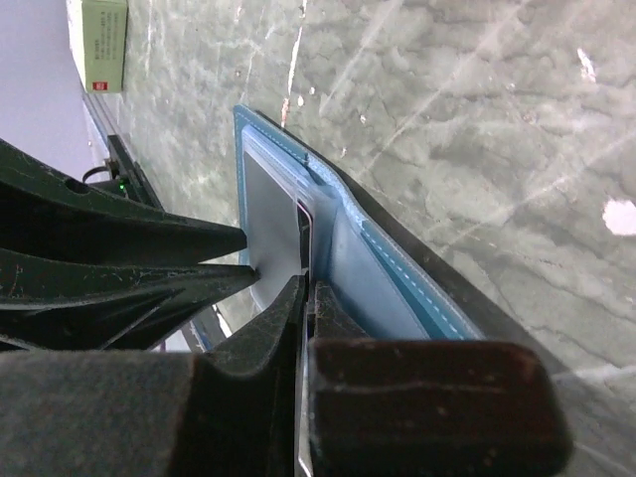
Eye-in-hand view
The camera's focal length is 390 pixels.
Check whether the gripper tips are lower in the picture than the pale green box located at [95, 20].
yes
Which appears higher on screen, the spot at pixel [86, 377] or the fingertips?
the fingertips
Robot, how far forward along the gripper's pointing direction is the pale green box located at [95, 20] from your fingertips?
~0.241 metres
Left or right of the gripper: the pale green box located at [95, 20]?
left
